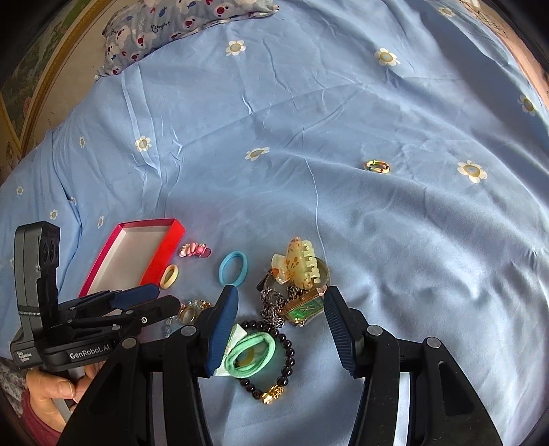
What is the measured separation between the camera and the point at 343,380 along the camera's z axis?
0.374ft

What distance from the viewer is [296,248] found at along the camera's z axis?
0.167m

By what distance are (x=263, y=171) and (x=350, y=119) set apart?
0.577 ft

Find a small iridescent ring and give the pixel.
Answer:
[376, 166]

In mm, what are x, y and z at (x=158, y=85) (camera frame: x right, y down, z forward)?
(-309, -384, 371)

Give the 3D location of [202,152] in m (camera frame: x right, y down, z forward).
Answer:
(-0.169, -0.182, 0.419)

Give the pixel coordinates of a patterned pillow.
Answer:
(164,24)

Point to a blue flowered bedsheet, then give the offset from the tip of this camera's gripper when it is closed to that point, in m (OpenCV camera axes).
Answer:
[308, 120], offset (0.053, -0.243, 0.207)

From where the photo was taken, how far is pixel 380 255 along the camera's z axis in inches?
6.31

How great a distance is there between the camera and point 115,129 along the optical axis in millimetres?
396

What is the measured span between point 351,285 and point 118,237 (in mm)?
449

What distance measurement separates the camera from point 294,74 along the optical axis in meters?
0.335

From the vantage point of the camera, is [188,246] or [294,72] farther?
[294,72]

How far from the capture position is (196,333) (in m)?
0.071

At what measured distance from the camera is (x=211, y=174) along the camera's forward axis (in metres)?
0.363

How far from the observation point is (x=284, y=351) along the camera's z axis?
0.474 feet

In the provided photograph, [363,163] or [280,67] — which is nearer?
[363,163]

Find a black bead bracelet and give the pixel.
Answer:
(288, 349)

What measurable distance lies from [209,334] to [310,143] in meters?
0.308

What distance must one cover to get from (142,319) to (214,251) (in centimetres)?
12.9

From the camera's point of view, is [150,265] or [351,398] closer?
[351,398]
